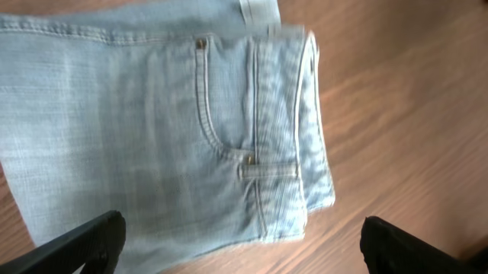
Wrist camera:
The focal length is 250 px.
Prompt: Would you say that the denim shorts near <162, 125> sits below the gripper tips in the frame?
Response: No.

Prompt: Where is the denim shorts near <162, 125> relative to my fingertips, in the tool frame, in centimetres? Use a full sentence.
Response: The TCP reaches the denim shorts near <162, 125> after a tool-frame translation of 8.1 centimetres to the left, 2.4 centimetres down and 15.4 centimetres forward.

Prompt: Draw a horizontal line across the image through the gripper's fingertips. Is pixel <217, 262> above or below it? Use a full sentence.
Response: In the image, pixel <217, 262> is below the gripper's fingertips.

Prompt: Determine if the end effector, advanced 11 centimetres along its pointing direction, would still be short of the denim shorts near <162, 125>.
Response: yes

